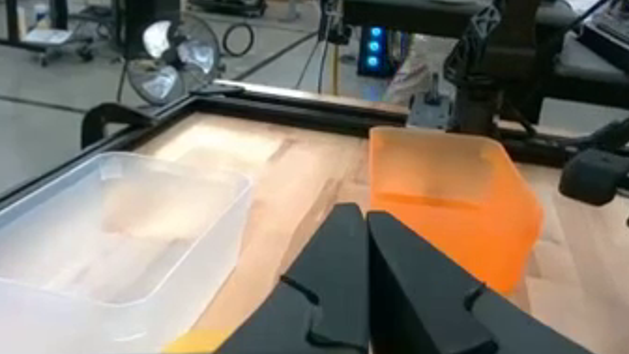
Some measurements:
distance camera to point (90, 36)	159.0 in.
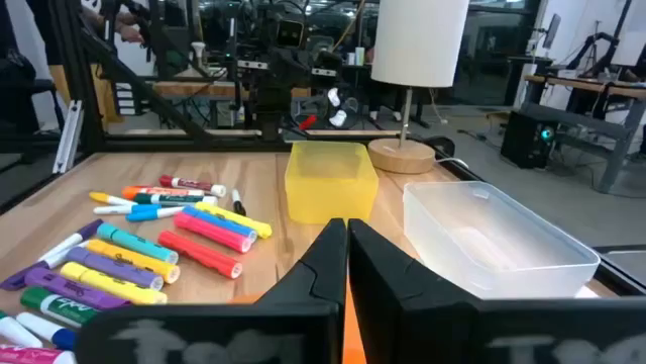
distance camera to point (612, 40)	134.6 in.
